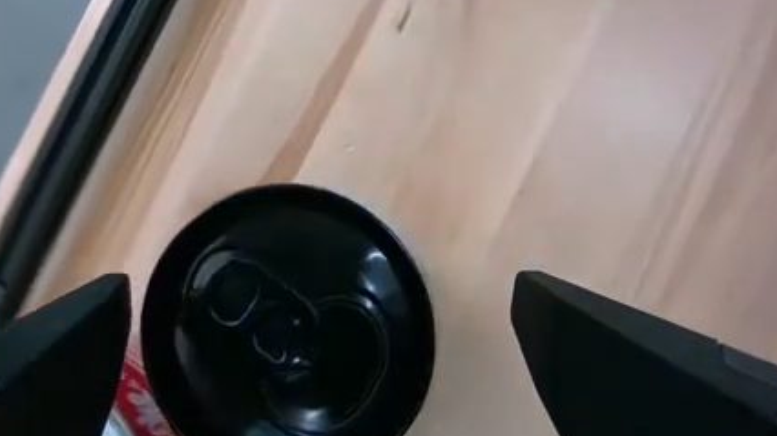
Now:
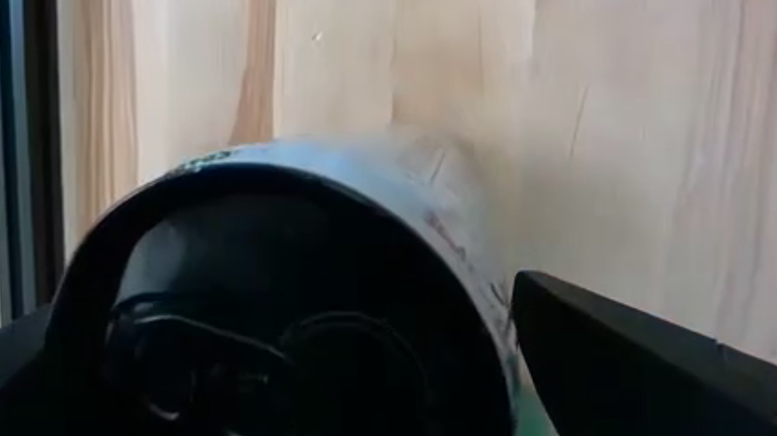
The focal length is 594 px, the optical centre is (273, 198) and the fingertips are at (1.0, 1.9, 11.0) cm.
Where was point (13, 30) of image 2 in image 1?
[120, 36]
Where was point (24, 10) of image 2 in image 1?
[136, 27]
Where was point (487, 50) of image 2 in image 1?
[469, 214]
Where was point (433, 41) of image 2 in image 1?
[433, 190]
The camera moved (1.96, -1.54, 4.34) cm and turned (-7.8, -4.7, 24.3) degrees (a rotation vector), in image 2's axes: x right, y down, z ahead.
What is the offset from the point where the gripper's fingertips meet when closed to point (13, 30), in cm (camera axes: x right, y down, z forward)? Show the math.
Same point in image 1: (120, 36)
Lens distortion: small
Corrected for the turn = (120, 36) rotated by (7.8, 4.7, -24.3) degrees = (94, 23)
Disparity in x = 94 - 13 = 81 px
Pixels from centre = 94 - 273 = -179 px
Depth = (focal length * move right - pixels from centre * move ahead) / disparity = (594 * 1.96 - (-179) * 4.34) / 81 = (1164.24 - (-776.86)) / 81 = 1941.1 / 81 = 24.0 cm
Right of the camera = (x - centre x) * depth / focal length = (13 - 273) * 24.0 / 594 = -10.5 cm
Down from the camera = (y - centre y) * depth / focal length = (30 - 198) * 24.0 / 594 = -6.8 cm
Offset = (right, down, depth) - fingertips = (-10.5, -6.8, 24.0) - (1.0, 1.9, 11.0) = (-11.5, -8.7, 13.0) cm
Would the fingertips close on that exact spot? no
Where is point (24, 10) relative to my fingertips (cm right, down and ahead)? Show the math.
Same point in image 1: (136, 27)
Lens distortion: small
Corrected for the turn = (136, 27) rotated by (7.8, 4.7, -24.3) degrees = (104, 7)
Disparity in x = 104 - 24 = 80 px
Pixels from centre = 104 - 273 = -169 px
Depth = (focal length * move right - pixels from centre * move ahead) / disparity = (594 * 1.96 - (-169) * 4.34) / 80 = (1164.24 - (-733.46)) / 80 = 1897.7 / 80 = 23.7 cm
Right of the camera ≈ -10.0 cm
Down from the camera ≈ -7.6 cm
Offset = (right, down, depth) - fingertips = (-10.0, -7.6, 23.7) - (1.0, 1.9, 11.0) = (-11.0, -9.5, 12.7) cm
Would the fingertips close on that exact spot? no
